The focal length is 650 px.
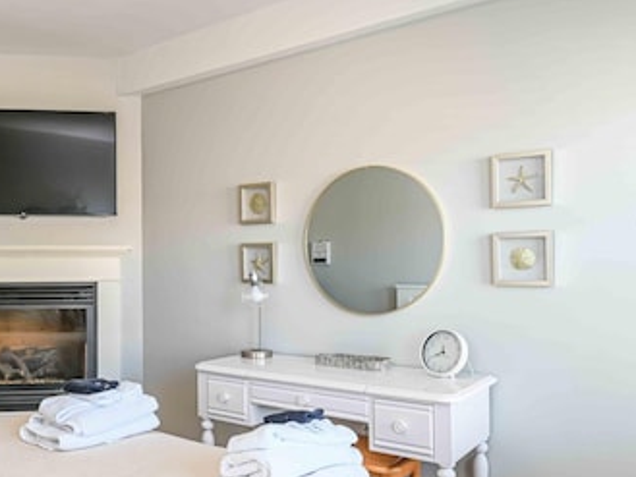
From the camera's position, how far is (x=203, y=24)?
3.40m

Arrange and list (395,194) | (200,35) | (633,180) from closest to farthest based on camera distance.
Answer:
(633,180) < (395,194) < (200,35)

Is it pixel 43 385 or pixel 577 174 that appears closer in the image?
pixel 577 174

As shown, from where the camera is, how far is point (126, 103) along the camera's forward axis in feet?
12.8

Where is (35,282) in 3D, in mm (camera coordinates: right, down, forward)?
(-1675, 264, 3649)

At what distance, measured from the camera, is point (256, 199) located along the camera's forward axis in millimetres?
3352

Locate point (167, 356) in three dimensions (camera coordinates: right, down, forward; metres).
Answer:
(-0.90, 0.70, 3.72)

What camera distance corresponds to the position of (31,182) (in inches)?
143

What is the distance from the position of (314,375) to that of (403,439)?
45 cm

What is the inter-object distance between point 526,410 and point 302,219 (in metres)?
1.32

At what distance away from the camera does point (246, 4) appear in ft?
10.4

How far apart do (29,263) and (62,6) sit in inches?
58.4

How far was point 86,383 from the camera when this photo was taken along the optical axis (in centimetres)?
211

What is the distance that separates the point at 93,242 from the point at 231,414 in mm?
1553

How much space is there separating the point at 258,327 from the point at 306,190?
0.76m

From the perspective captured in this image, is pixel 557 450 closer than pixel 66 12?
Yes

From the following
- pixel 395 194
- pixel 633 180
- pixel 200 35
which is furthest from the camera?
pixel 200 35

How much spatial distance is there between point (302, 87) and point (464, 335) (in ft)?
4.64

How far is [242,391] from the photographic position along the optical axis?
2819 millimetres

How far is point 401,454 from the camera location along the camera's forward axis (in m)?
2.41

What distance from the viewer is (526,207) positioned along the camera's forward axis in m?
2.63

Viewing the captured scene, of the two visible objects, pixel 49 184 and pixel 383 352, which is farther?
pixel 49 184

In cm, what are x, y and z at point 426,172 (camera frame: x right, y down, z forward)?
(45, -28, 286)
